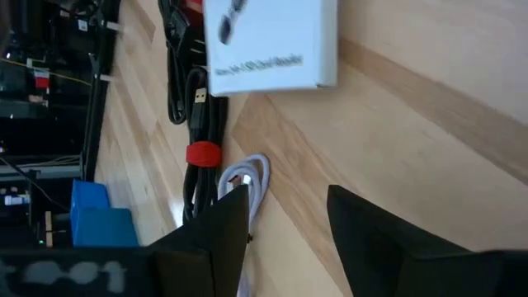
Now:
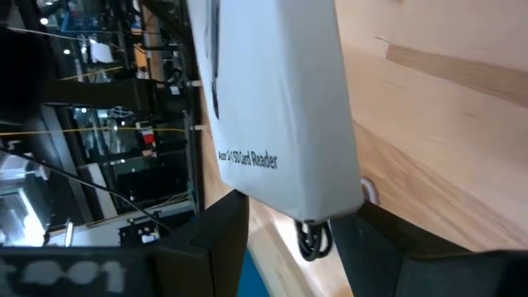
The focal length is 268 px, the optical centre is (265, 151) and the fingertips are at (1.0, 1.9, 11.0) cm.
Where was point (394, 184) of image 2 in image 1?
[288, 164]
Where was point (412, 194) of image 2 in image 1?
[301, 175]
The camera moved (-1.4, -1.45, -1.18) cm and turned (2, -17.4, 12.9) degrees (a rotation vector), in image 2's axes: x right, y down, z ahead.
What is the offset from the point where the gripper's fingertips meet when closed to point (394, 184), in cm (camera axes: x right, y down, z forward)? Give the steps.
Match in image 1: (288, 164)
Lens distortion: small
Without the rotation = (288, 164) rotated by (-2, 17.4, -12.9) degrees = (378, 159)
Disparity in y = 159 - 184 = -25 px
Pixels from centre = 159 - 151 = 8 px
Depth = (focal length * move down - pixels from centre * move ahead) / disparity = (268 * (-1.45) - 8 * (-1.18)) / (-25) = (-388.6 - (-9.44)) / (-25) = -379.16 / (-25) = 15.2 cm
Right of the camera = (x - centre x) * depth / focal length = (394 - 265) * 15.2 / 268 = 7.3 cm
Down from the camera = (y - centre y) * depth / focal length = (184 - 151) * 15.2 / 268 = 1.9 cm
From the fingertips = (right, down, depth) - fingertips = (7.3, 1.9, 15.2) - (1.0, 1.9, 11.0) = (6.3, 0.0, 4.2) cm
Is that point where the fingertips would close? no
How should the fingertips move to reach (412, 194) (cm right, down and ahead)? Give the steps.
Match in image 1: (301, 175)
Lens distortion: small
Without the rotation = (301, 175) rotated by (-2, 17.4, -12.9) degrees = (396, 168)
Disparity in y = 168 - 194 = -26 px
Pixels from centre = 168 - 151 = 17 px
Depth = (focal length * move down - pixels from centre * move ahead) / disparity = (268 * (-1.45) - 17 * (-1.18)) / (-26) = (-388.6 - (-20.06)) / (-26) = -368.54 / (-26) = 14.2 cm
Right of the camera = (x - centre x) * depth / focal length = (412 - 265) * 14.2 / 268 = 7.8 cm
Down from the camera = (y - centre y) * depth / focal length = (194 - 151) * 14.2 / 268 = 2.3 cm
From the fingertips = (right, down, depth) - fingertips = (7.8, 2.3, 14.2) - (1.0, 1.9, 11.0) = (6.8, 0.4, 3.2) cm
Is that point where the fingertips would close? no
